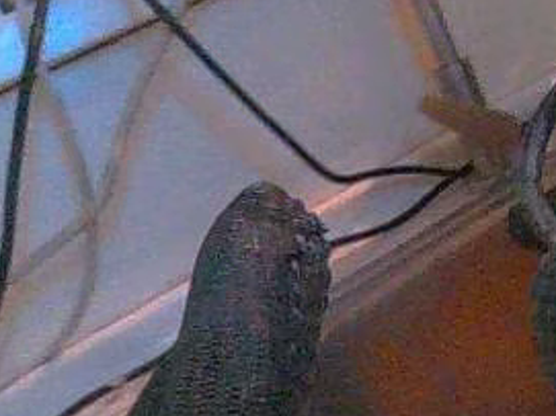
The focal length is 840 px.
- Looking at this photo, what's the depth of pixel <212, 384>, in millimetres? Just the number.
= 68
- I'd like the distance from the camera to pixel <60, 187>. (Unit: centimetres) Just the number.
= 54.2
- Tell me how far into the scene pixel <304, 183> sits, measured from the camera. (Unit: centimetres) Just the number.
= 59.7
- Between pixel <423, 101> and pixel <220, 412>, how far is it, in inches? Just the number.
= 19.3
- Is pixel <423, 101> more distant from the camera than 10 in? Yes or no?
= Yes
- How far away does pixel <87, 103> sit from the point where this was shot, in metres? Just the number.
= 0.545
